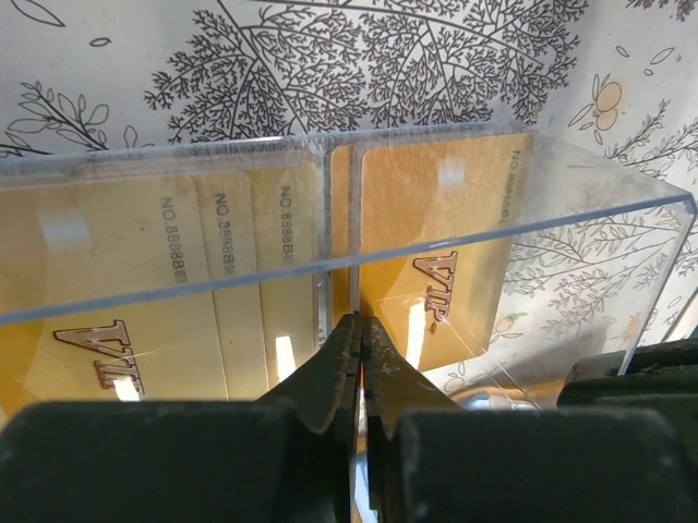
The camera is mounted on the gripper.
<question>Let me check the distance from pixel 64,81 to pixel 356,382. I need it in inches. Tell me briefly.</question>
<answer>I'd say 3.5 inches.</answer>
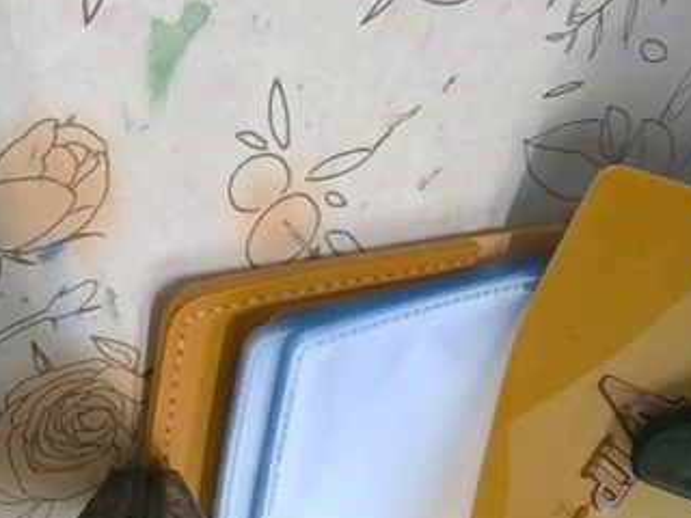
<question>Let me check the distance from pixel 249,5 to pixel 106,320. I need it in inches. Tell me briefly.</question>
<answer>I'd say 1.8 inches.</answer>
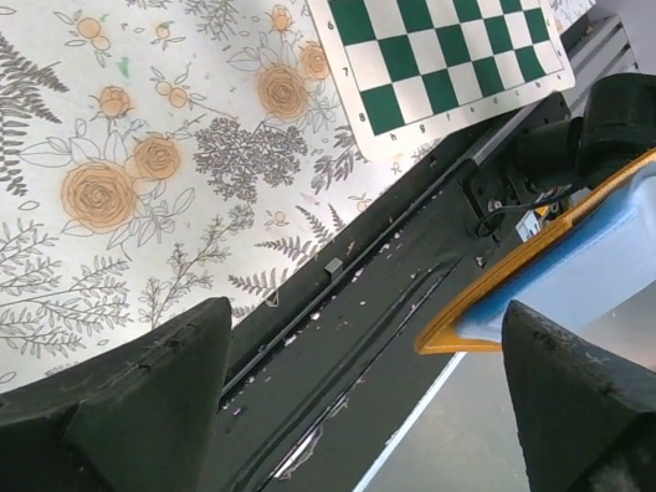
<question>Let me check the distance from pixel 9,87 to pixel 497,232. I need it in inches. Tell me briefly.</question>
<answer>I'd say 15.6 inches.</answer>
